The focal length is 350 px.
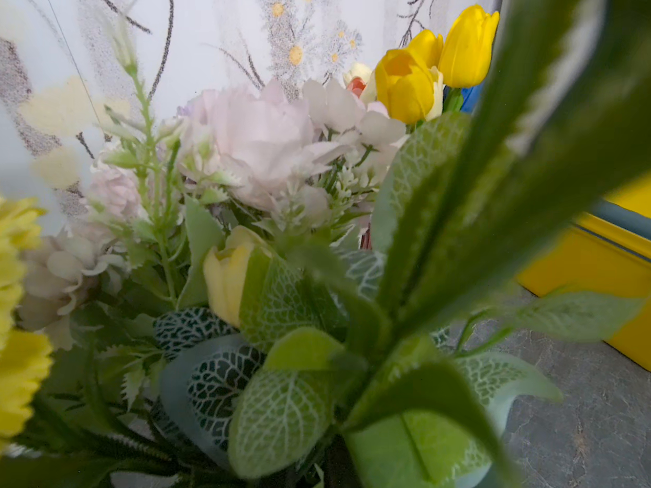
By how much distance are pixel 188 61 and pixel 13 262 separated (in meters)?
0.36

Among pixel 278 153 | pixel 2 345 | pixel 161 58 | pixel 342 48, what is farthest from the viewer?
pixel 342 48

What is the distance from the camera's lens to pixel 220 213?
0.405 ft

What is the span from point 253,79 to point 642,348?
536mm

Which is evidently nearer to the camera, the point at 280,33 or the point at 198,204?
the point at 198,204

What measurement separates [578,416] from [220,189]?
1.481ft

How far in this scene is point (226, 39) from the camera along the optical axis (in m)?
0.38

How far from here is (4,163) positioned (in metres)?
0.30

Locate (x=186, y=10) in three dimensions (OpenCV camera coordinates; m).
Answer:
(-0.139, -0.216, 0.344)

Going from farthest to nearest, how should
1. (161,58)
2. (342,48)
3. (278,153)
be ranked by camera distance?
1. (342,48)
2. (161,58)
3. (278,153)

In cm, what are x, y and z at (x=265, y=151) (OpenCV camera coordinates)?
(-2.0, -2.8, 11.4)

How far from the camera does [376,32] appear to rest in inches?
19.22

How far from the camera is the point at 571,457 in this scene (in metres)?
0.36

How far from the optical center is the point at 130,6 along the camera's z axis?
1.037ft

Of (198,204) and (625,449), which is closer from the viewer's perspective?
(198,204)

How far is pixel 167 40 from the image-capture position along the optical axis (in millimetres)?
345

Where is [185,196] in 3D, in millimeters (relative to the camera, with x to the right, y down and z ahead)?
(-48, -15, 116)

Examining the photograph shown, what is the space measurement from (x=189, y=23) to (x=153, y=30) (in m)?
0.04

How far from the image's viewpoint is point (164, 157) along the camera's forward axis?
0.12m

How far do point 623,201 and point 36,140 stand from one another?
2.047ft

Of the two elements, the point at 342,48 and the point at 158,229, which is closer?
the point at 158,229

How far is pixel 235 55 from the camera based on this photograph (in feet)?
1.28
